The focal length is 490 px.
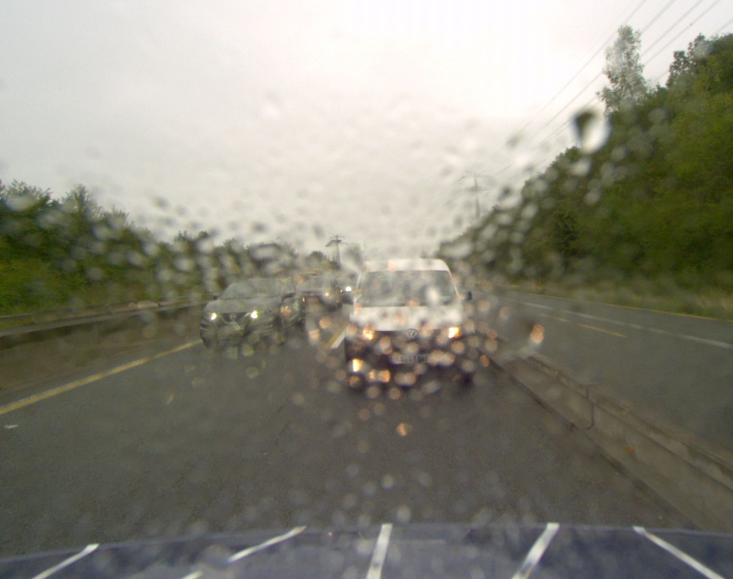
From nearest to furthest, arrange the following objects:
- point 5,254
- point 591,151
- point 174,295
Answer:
point 5,254
point 591,151
point 174,295

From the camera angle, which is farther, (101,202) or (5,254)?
(101,202)

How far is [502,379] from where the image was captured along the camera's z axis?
6960 millimetres

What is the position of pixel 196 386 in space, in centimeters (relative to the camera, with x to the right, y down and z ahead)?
(-266, 153, 797)

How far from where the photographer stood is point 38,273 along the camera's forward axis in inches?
1637

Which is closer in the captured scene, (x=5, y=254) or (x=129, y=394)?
(x=129, y=394)

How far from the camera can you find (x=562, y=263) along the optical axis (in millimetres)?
34700

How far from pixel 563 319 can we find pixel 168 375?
11.8 m

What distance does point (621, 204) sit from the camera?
31.5 metres

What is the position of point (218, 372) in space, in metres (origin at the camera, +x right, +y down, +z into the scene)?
(-2.62, 1.48, 9.00)

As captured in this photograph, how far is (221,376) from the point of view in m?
8.63

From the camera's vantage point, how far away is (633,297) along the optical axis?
20.8 m

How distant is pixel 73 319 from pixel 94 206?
23.8 m

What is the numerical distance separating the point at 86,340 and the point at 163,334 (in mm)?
3144

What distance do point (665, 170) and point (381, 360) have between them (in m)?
29.8

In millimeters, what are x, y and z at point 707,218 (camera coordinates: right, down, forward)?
(13238, -2728, 18344)

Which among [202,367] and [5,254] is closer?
[202,367]

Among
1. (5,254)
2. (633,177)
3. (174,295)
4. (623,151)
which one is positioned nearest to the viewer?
(633,177)

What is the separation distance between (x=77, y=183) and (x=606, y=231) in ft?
174

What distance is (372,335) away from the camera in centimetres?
639

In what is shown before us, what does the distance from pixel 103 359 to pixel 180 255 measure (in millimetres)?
73484

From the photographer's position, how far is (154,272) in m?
67.7

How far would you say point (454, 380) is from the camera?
243 inches
